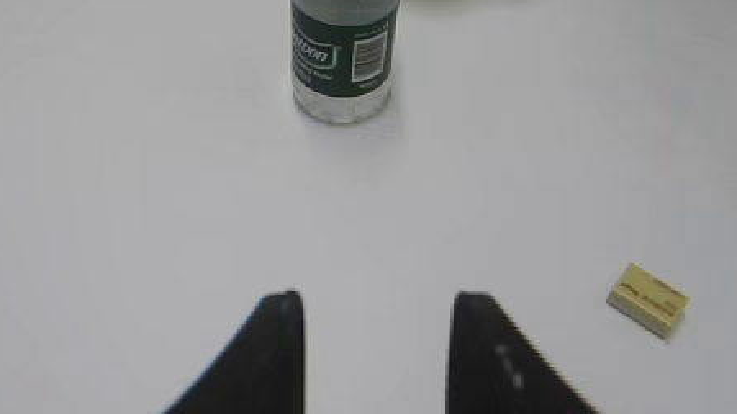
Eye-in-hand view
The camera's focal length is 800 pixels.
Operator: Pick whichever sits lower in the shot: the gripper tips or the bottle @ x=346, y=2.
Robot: In the shot, the gripper tips appear lower than the bottle @ x=346, y=2.
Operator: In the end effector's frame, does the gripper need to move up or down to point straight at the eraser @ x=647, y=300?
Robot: You'd move down.
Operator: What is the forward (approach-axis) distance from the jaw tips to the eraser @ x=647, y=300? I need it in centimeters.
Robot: Around 23.8 cm forward.
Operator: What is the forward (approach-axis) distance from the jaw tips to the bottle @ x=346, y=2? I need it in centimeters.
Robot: Around 29.8 cm forward.
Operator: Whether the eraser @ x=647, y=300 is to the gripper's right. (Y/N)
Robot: Y
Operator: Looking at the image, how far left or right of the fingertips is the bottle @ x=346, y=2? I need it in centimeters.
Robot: It's 1.0 cm to the left.
